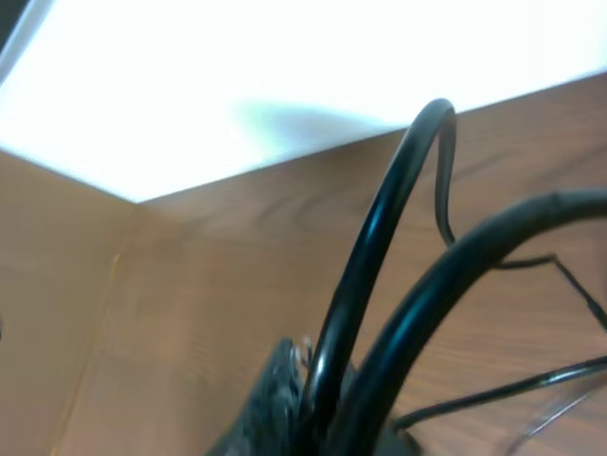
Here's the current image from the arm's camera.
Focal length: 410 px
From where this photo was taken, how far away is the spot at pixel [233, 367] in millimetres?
The photo places the spot at pixel [233, 367] at a depth of 584 mm.

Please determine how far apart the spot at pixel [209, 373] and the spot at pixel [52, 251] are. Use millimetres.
The distance separating the spot at pixel [209, 373] and the spot at pixel [52, 251] is roughly 528 mm.

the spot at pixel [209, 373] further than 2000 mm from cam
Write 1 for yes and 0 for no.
0

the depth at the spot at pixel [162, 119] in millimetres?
The distance between the lens and the spot at pixel [162, 119] is 637 mm.

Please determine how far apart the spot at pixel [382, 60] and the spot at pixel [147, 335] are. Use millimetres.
The direct distance between the spot at pixel [382, 60] and the spot at pixel [147, 335] works out to 644 mm.

